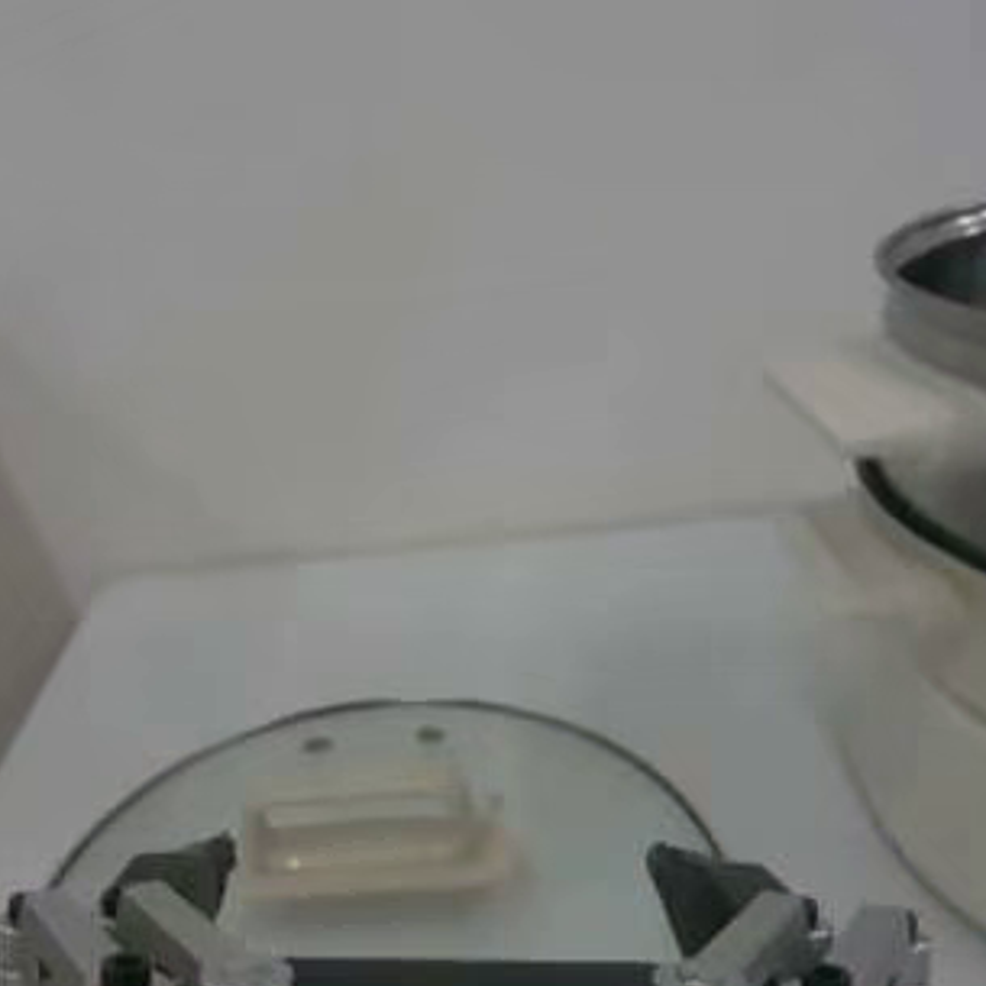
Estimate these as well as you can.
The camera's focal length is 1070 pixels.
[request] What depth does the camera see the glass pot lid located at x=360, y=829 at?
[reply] roughly 0.406 m
